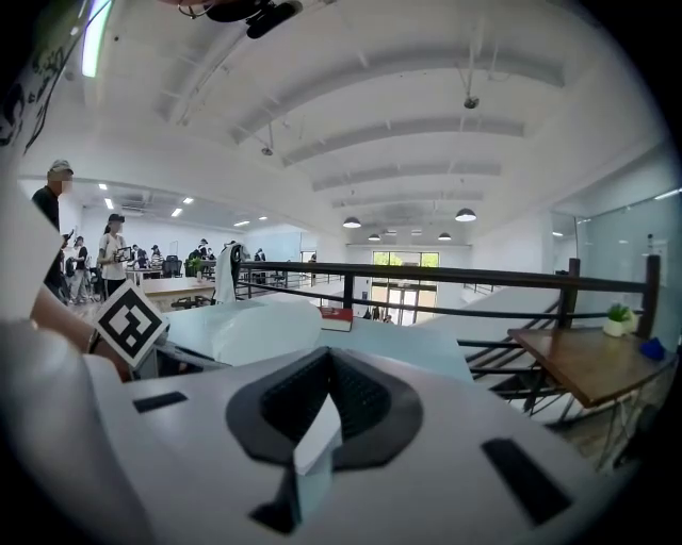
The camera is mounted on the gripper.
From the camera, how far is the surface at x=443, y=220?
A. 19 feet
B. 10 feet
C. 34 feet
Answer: A
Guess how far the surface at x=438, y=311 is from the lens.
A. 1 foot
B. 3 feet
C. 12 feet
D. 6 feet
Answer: B
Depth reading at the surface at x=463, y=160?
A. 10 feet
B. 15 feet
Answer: A
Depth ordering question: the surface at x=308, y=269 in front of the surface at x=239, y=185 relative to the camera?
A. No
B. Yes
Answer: B
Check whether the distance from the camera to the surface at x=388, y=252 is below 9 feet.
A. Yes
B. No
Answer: B
